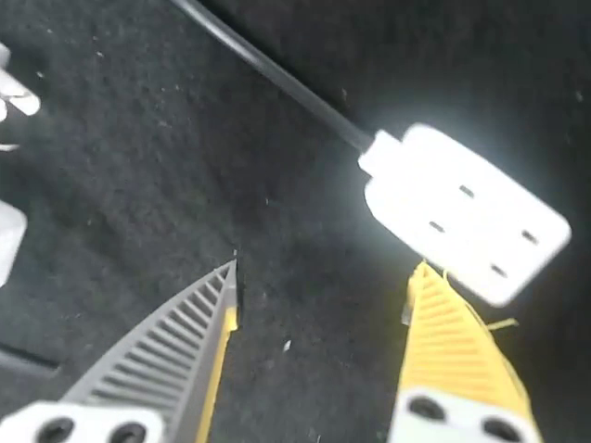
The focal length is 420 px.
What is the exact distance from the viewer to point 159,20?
120mm

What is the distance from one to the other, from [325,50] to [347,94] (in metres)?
0.01

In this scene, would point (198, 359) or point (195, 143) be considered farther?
point (195, 143)

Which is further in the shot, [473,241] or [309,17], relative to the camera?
[473,241]

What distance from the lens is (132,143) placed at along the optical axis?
13.0 cm

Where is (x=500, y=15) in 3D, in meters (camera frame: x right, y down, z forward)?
(0.058, -0.058, 0.120)

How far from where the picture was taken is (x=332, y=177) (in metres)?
0.14

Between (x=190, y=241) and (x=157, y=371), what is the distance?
0.199ft

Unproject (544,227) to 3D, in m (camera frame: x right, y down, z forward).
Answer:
(0.080, 0.002, 0.138)

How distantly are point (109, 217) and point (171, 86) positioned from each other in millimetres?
47

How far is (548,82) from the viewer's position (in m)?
0.13

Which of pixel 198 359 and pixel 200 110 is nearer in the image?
pixel 198 359

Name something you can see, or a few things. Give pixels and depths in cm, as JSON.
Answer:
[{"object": "white outlet socket", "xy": [467, 212], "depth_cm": 13.7}]

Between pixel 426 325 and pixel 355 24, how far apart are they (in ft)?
0.28

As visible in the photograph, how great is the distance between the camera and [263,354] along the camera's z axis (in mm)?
155

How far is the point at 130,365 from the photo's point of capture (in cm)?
8.6

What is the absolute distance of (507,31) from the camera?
12.1 centimetres

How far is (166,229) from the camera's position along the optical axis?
0.457 ft
